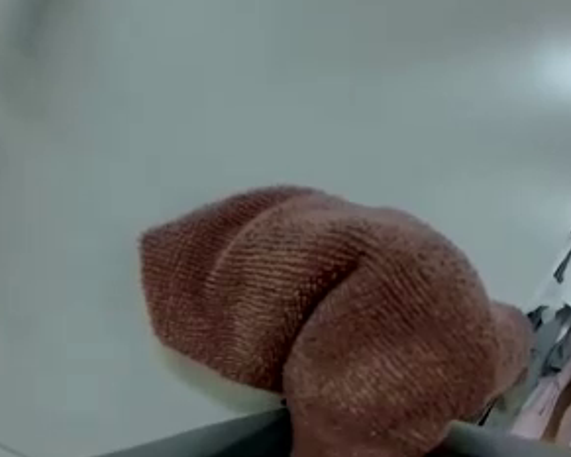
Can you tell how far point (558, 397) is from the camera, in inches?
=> About 20.0 inches.
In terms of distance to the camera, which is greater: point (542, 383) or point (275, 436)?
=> Point (542, 383) sits farther back.
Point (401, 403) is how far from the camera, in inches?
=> About 2.2 inches.
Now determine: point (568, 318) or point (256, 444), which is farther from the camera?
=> Point (568, 318) is deeper.
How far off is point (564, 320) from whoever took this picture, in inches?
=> Close to 22.3 inches.
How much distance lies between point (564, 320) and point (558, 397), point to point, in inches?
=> It's about 8.3 inches.
